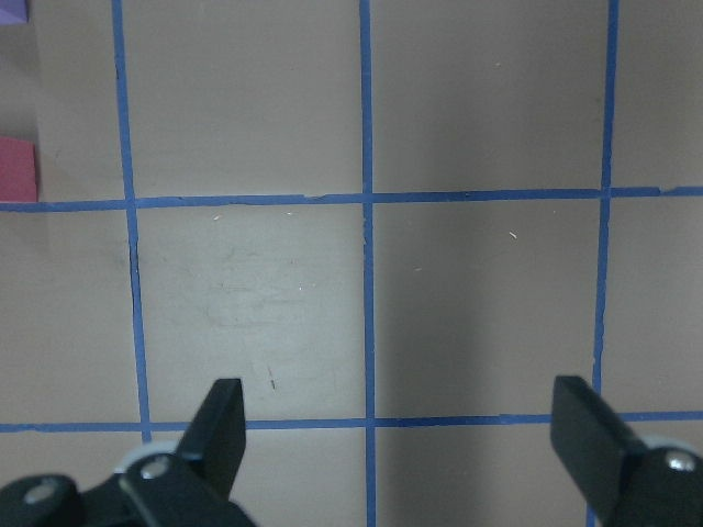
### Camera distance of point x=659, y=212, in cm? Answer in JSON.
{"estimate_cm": 52.1}

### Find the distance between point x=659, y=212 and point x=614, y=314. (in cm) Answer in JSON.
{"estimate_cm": 11.4}

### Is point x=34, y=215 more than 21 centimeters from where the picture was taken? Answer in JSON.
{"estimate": true}

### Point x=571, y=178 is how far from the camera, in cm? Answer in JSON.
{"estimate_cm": 51.8}

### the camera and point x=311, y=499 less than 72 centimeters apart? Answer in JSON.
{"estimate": true}

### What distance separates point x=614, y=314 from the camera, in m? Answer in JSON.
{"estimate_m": 0.526}

